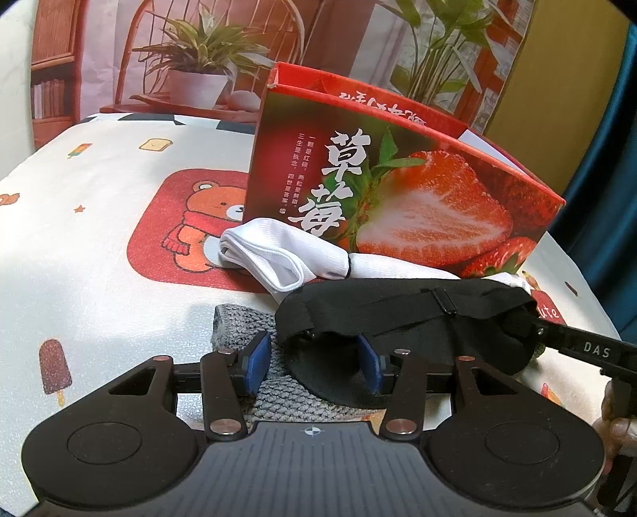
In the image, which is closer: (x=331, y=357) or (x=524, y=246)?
(x=331, y=357)

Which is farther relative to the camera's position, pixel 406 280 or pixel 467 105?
pixel 467 105

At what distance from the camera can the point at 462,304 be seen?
0.184m

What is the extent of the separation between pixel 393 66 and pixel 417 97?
9.8cm

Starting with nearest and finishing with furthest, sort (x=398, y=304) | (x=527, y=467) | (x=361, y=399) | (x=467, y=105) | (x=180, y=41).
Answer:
(x=527, y=467)
(x=361, y=399)
(x=398, y=304)
(x=180, y=41)
(x=467, y=105)

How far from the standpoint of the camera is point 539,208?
22.5 cm

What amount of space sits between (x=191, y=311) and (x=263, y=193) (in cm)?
9.5

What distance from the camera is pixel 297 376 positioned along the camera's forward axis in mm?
131

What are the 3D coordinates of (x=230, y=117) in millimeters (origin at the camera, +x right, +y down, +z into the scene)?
(-190, -344, 601)

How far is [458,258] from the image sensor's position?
26.4cm

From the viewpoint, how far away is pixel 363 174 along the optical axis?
19.8 cm

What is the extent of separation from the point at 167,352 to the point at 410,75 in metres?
0.709

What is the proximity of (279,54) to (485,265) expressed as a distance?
1.873ft

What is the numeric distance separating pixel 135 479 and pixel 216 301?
15.7 centimetres

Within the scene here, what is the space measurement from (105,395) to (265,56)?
0.665m

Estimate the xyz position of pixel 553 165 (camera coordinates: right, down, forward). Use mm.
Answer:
(663, -283, 580)

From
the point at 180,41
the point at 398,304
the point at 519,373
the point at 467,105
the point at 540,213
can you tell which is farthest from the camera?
the point at 467,105

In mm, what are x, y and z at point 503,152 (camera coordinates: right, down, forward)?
(252, -152, 313)

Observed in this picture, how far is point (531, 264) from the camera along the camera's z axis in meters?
0.383

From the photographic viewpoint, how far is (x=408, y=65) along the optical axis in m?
0.538

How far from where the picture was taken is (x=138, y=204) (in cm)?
24.1

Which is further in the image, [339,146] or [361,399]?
[339,146]

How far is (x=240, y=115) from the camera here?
1.971ft
